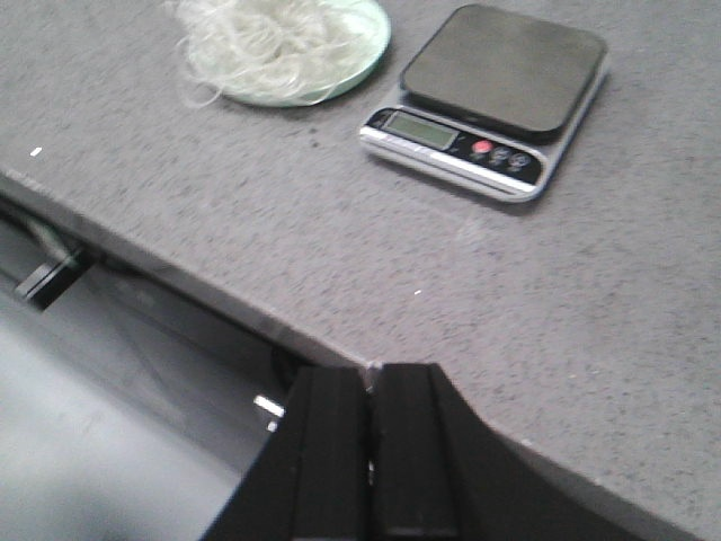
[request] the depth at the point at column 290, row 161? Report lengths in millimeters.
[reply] approximately 447 mm
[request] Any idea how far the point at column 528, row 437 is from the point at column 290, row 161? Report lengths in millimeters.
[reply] approximately 270 mm
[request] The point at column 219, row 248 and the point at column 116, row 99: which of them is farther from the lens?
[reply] the point at column 116, row 99
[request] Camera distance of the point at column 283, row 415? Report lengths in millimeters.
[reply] approximately 92 mm
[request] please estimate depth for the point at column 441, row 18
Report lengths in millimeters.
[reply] approximately 565 mm
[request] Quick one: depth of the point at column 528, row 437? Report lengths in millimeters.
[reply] approximately 309 mm
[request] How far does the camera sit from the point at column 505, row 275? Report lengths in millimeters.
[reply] approximately 374 mm
